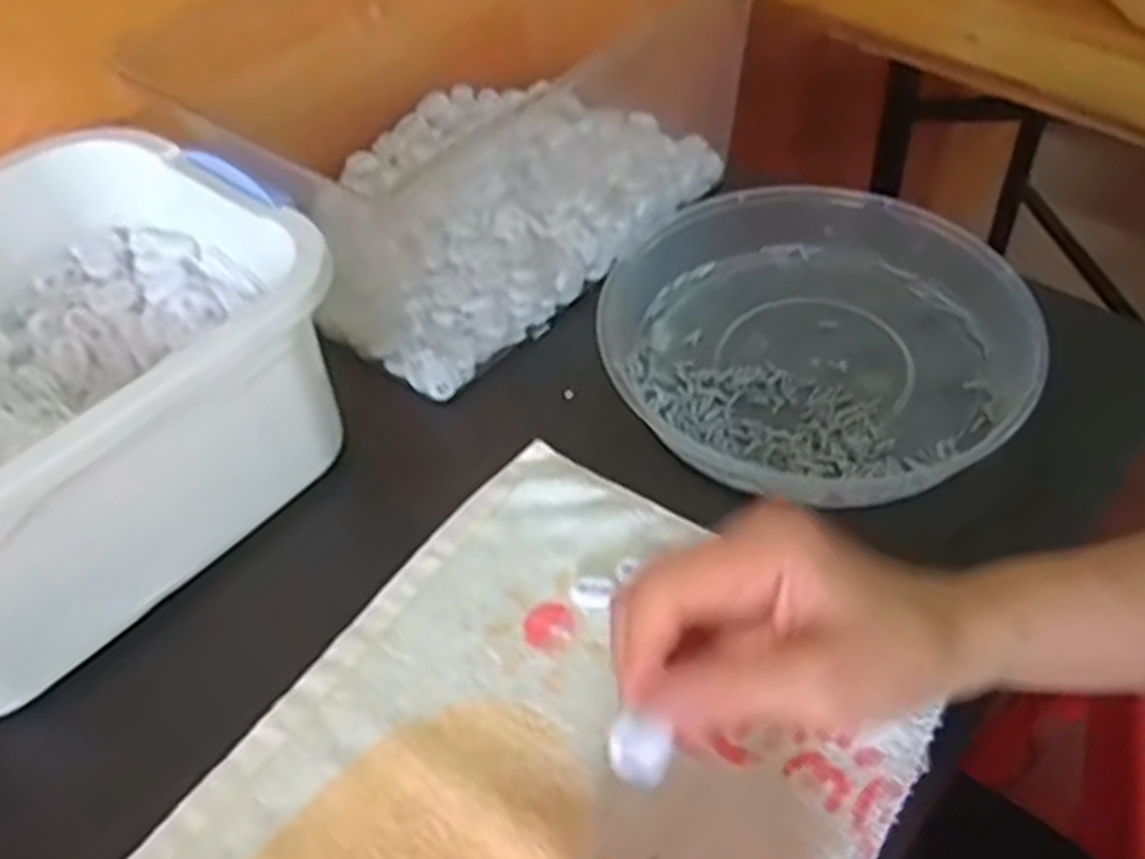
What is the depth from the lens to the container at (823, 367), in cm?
54.5
